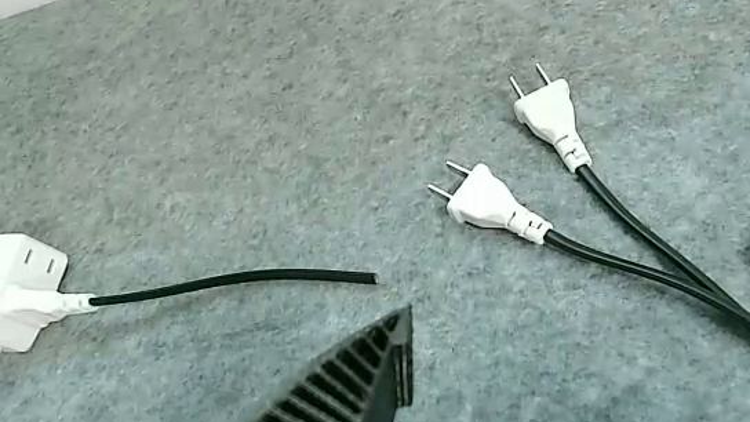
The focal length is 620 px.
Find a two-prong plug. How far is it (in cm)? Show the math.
Pixel: (483, 203)
Edge pixels: (475, 224), (508, 187)
Apparent size = sqrt((508 - 475)^2 + (224 - 187)^2) = 50 px
Physical size ≈ 1.9 cm
Depth = focal length * physical size / apparent size = 620 * 1.9 / 50 = 23.6 cm
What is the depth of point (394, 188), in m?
0.267
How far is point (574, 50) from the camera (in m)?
0.279
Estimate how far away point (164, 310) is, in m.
0.269
